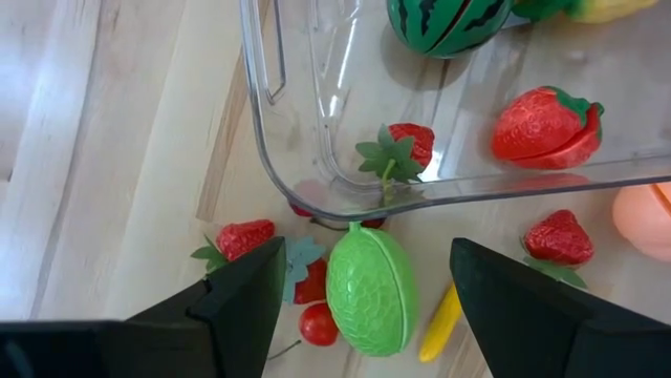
1. Teleop question: on the wrist feed, do I drive up or down to aim at the yellow banana at pixel 448,314?
down
2. In the picture from the camera on the wrist, what's the up/down difference between the tupperware and the gripper's direction line?
1.9 inches up
3. How would you describe where the red tomato at pixel 318,327 is, relative to the fingers, on all three gripper axes?
0.9 inches to the left; 3.3 inches down; 2.4 inches forward
4. Needed: the hand-frame displacement taking the fingertips to the lime green fruit at pixel 371,290.
0.3 inches to the right; 2.0 inches down; 1.9 inches forward
